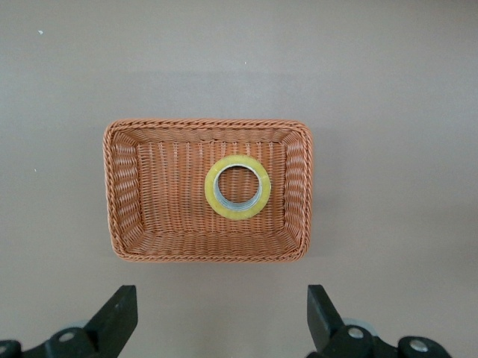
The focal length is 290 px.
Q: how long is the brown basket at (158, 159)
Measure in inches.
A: 13.4 inches
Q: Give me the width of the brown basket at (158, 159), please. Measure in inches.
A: 9.5 inches
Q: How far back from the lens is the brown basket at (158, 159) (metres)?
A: 0.532 metres
